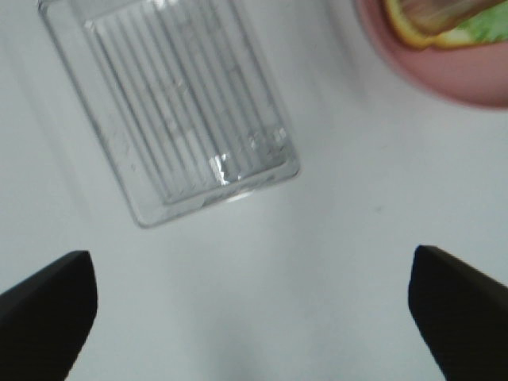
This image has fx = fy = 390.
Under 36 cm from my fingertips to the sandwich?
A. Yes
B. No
A
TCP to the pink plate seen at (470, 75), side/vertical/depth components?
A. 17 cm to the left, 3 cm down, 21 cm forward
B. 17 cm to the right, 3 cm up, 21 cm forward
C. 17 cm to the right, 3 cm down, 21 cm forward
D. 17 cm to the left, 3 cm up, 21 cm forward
B
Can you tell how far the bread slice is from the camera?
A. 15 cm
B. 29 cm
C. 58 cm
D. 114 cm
B
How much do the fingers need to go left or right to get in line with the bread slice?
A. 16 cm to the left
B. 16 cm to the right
B
